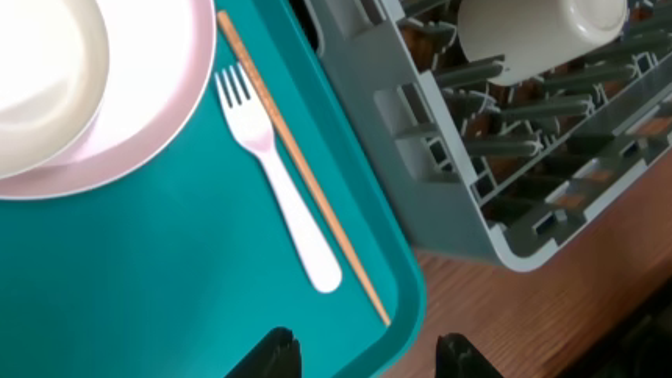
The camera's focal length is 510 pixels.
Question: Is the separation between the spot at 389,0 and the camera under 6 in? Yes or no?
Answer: no

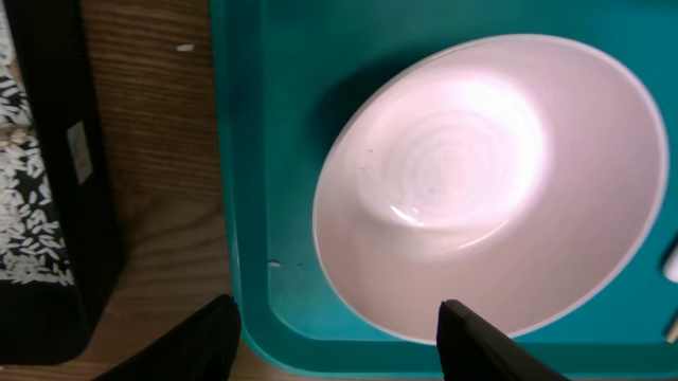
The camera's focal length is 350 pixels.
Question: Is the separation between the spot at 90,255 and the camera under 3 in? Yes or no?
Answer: no

